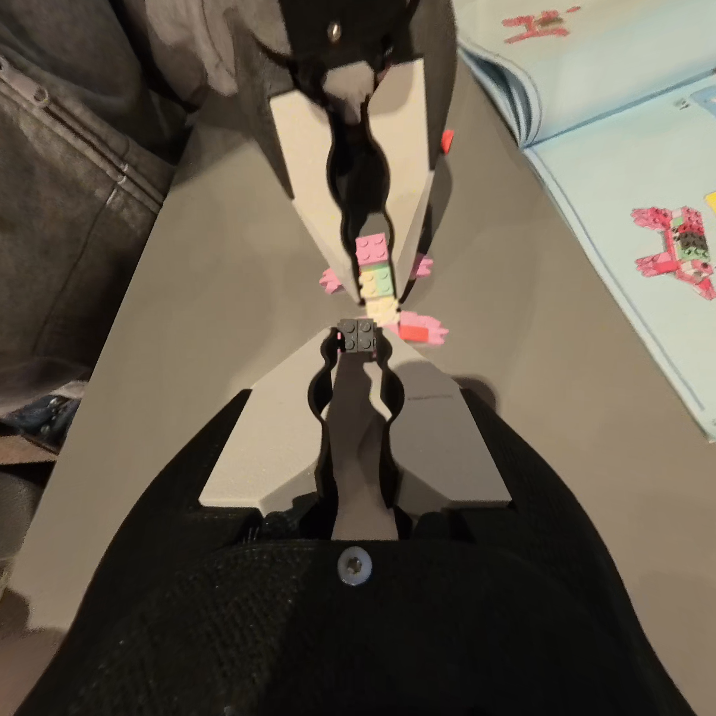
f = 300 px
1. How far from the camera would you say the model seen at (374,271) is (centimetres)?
16.8 cm
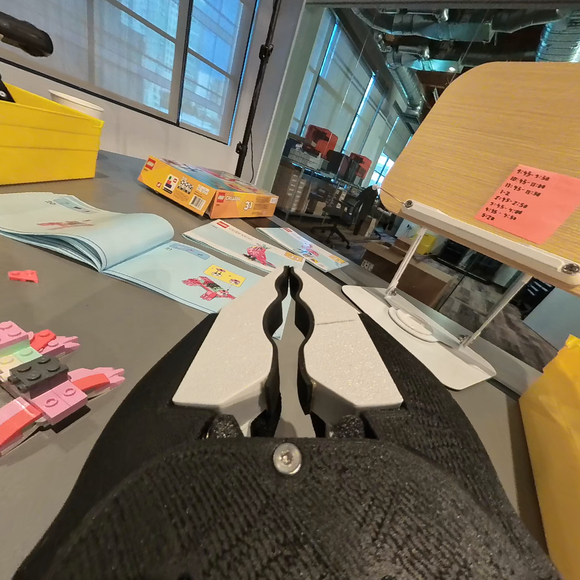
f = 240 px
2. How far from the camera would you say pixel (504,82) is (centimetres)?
32.9 cm
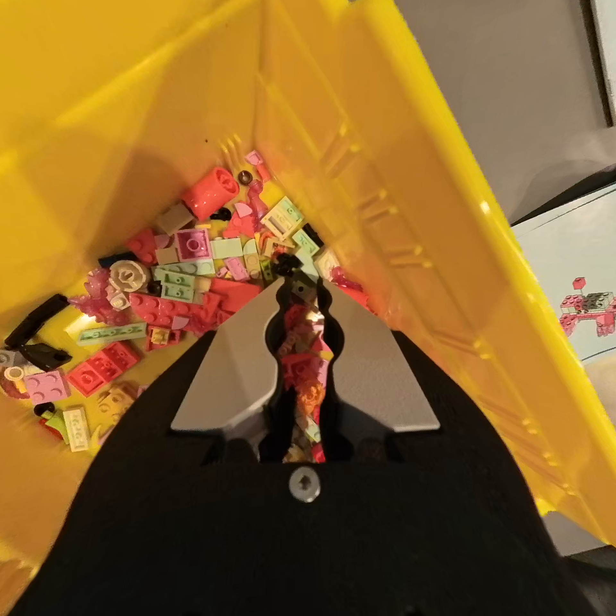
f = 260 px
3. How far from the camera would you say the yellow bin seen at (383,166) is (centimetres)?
8.0 cm
